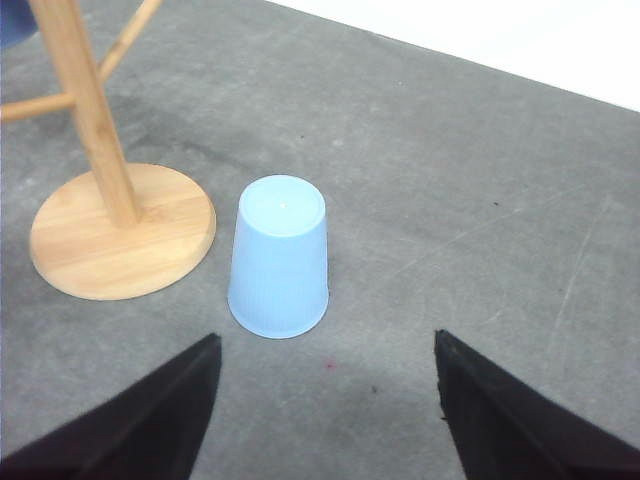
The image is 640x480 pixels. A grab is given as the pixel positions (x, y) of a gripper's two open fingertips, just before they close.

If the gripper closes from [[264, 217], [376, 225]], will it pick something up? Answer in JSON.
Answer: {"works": false, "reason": "finger_hits_object"}

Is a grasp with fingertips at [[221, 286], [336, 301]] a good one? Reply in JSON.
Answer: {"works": false, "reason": "misses"}

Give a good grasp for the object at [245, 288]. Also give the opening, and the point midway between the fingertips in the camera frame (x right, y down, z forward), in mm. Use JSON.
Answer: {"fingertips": [[220, 240], [340, 247]], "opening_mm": 83, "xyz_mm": [-33, 4, 316]}

